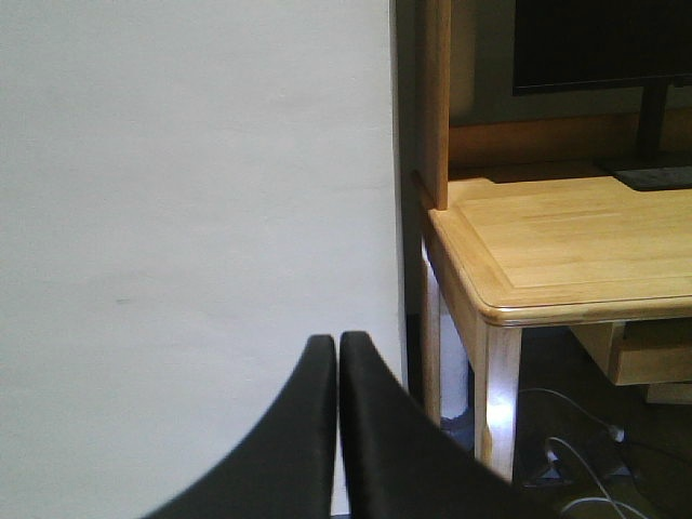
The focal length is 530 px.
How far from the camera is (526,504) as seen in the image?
6.0 cm

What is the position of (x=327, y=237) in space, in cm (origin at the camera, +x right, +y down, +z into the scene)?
(-1.2, 0.3, 82.9)

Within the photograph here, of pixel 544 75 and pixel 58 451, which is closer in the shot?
pixel 544 75

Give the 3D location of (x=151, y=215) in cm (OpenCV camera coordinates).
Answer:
(-27.8, -3.0, 81.8)

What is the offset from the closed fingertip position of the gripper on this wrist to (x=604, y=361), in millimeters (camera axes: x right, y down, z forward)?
(297, 109, 478)

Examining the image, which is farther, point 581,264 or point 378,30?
point 378,30

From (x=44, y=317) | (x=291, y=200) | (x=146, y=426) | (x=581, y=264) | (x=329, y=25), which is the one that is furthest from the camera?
(x=146, y=426)

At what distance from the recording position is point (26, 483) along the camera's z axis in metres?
1.027

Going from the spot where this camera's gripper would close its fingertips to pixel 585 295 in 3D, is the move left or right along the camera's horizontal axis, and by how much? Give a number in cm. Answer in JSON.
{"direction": "right", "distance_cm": 25.7}

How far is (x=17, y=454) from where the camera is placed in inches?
39.33

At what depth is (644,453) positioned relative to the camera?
125.8 cm

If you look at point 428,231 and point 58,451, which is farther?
point 58,451

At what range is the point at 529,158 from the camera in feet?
3.288

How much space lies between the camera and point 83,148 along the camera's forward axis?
0.781 meters

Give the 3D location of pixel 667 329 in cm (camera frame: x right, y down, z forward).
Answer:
(34.9, 9.9, 57.0)

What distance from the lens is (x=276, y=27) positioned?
71.8 centimetres

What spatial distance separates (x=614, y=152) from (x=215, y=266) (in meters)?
0.741

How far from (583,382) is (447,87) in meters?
1.088

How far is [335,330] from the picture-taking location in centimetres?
89.1

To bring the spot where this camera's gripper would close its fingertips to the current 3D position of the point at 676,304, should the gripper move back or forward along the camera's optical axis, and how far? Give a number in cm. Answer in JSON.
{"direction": "forward", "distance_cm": 42.1}

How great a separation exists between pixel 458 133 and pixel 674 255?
1.474ft

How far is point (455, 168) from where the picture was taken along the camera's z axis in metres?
1.007

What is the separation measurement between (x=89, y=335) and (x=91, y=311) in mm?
47

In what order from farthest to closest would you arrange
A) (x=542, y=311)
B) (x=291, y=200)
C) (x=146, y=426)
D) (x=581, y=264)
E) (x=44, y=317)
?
(x=146, y=426) > (x=44, y=317) > (x=291, y=200) > (x=581, y=264) > (x=542, y=311)

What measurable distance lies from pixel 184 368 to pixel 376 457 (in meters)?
0.911

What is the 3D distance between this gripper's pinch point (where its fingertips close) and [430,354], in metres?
0.978

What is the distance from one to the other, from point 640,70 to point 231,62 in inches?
23.50
